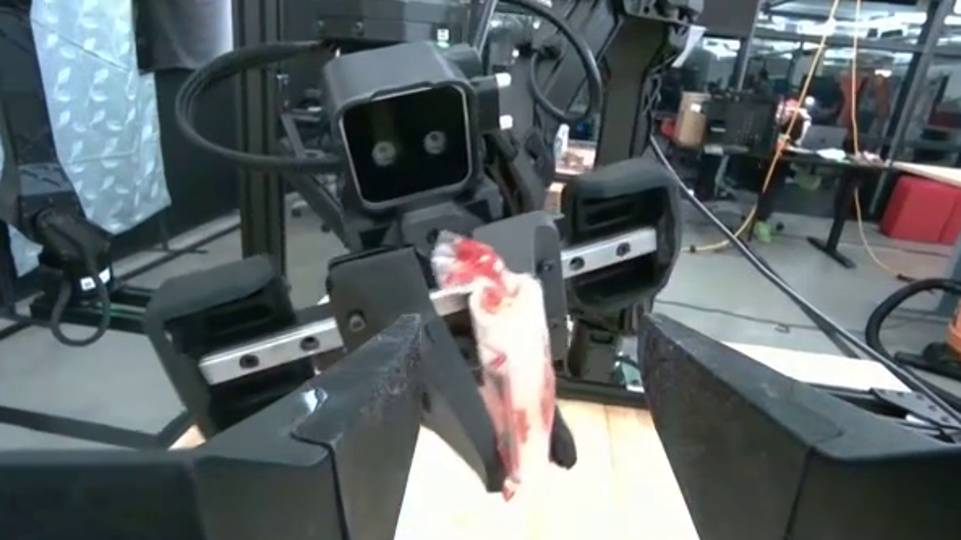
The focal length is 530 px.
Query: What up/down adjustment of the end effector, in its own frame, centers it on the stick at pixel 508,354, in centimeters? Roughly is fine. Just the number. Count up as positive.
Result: -2
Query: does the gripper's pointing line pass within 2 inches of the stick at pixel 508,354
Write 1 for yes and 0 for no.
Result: 1
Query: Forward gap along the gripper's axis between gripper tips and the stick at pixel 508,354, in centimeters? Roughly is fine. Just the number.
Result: 3
